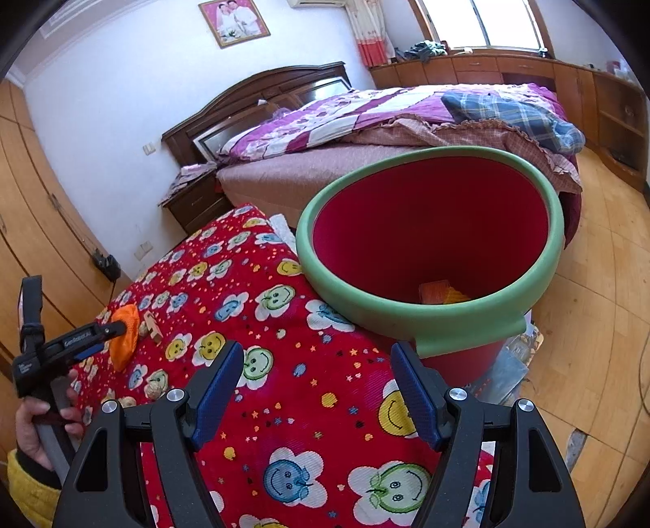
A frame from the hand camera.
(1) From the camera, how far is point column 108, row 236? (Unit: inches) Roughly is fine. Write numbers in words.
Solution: fifty-seven inches
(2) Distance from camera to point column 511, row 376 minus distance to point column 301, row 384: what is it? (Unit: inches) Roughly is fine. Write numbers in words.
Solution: five inches
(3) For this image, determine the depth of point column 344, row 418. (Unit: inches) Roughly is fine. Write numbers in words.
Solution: five inches
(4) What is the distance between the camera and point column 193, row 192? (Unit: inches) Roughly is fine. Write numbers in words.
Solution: sixty inches
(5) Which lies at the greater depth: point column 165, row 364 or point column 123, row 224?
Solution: point column 123, row 224
